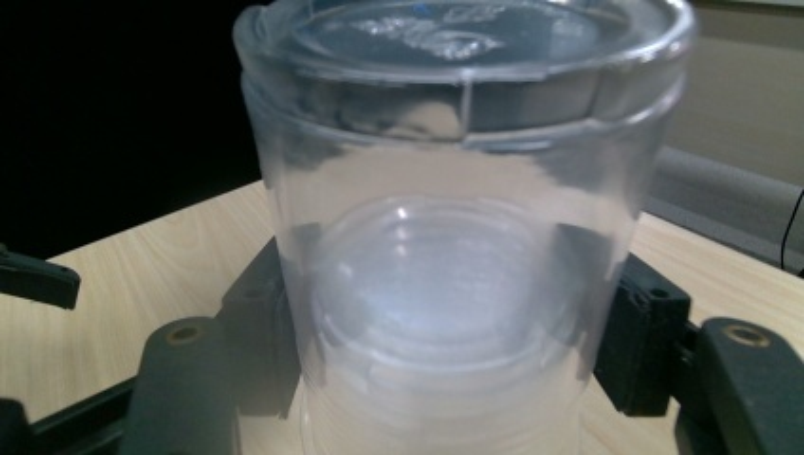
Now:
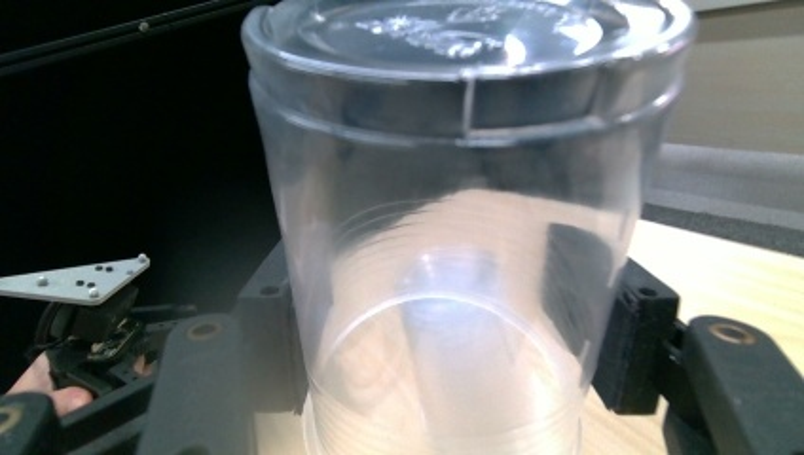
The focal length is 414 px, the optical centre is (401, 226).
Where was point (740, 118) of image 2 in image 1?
[688, 119]
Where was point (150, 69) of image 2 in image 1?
out of view
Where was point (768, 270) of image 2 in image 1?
[766, 287]
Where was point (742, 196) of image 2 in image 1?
[667, 195]
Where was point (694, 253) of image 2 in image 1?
[684, 252]
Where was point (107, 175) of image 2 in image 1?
out of view
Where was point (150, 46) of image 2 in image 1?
out of view
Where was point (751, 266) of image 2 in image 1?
[747, 279]
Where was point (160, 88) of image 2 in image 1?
out of view
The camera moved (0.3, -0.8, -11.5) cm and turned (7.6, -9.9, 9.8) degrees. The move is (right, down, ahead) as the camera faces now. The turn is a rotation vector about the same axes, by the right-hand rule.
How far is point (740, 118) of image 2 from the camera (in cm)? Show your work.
Same point in image 1: (688, 119)
Lens distortion: small
With the camera's turn undone = (688, 119) rotated by (-7.6, 9.9, -9.8) degrees = (774, 106)
Disparity in x = 774 - 740 = 34 px
Pixels from centre = 774 - 401 = 373 px
Depth = (focal length × move right - pixels from centre × move ahead) / disparity = (414 × 0.3 - 373 × (-11.5)) / 34 = (124.2 - (-4289.5)) / 34 = 4413.7 / 34 = 129.8 cm
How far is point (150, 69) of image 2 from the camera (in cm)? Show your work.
Same point in image 1: out of view, so can't triangulate
Depth ≈ 104.9 cm
